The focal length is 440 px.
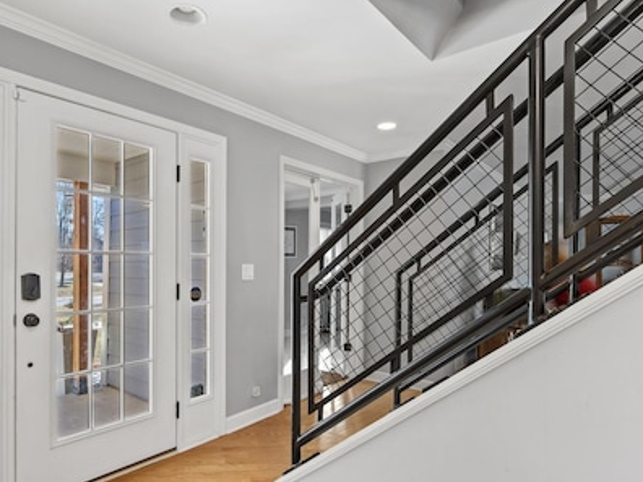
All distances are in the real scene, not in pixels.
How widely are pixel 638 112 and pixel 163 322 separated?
3569mm

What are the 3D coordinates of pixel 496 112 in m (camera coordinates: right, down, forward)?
(0.55, -0.41, 1.50)

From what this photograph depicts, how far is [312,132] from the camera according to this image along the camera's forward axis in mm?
3955

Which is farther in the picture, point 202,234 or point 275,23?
point 202,234

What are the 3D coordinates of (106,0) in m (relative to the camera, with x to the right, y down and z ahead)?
(-0.99, -1.09, 1.96)

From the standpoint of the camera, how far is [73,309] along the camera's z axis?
7.28 ft

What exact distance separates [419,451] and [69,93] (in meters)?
2.35

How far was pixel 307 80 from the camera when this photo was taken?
2.86 metres

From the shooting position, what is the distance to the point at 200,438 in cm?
286

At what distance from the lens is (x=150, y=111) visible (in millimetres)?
2649

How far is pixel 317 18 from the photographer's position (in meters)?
2.17

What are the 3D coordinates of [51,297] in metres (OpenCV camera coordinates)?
(-1.39, 0.29, 2.11)

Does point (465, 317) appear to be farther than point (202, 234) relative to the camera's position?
Yes

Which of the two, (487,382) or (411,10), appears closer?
(487,382)

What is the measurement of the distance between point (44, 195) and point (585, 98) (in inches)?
141

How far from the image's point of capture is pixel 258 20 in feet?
7.12

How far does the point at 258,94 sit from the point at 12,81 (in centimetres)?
152

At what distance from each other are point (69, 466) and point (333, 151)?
3340 mm

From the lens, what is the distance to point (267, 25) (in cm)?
221

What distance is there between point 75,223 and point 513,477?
7.36 ft

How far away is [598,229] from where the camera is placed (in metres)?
1.81

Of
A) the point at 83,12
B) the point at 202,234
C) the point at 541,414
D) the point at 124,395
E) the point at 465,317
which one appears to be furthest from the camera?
the point at 465,317

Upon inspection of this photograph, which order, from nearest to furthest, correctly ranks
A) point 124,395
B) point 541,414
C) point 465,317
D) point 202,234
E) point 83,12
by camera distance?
point 541,414 → point 83,12 → point 124,395 → point 202,234 → point 465,317
